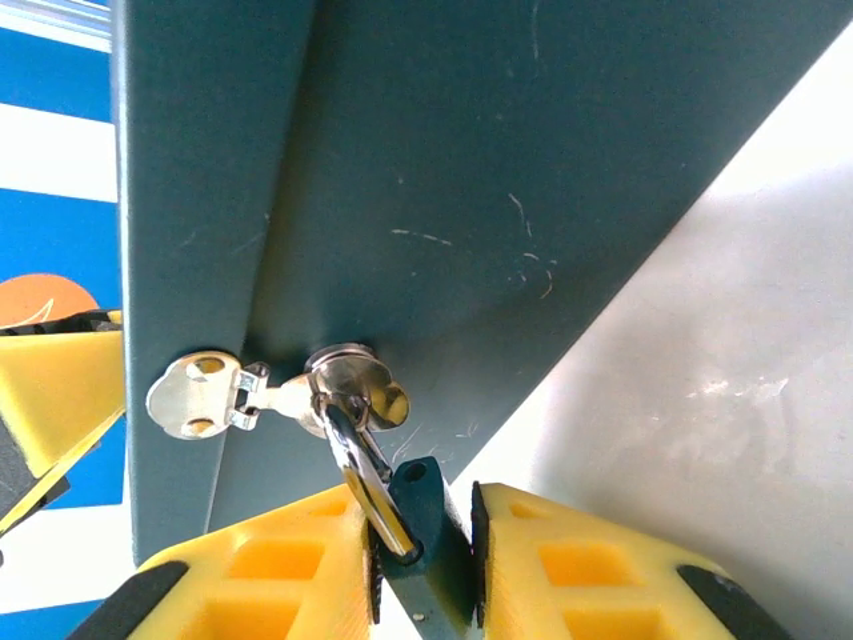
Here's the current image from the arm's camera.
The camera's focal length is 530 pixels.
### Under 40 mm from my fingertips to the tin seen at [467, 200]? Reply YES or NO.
NO.

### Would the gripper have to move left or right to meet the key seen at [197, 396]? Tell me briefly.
Left for the key seen at [197, 396].

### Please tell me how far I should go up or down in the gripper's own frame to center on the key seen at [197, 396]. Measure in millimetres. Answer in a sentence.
That's 27 mm up, gripper frame.

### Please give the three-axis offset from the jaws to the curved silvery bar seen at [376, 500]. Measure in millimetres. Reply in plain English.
Roughly 8 mm to the left, 17 mm up and 15 mm back.

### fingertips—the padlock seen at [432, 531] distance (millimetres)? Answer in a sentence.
The gap is 17 mm.

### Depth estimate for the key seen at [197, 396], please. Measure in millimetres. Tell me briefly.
Roughly 78 mm.

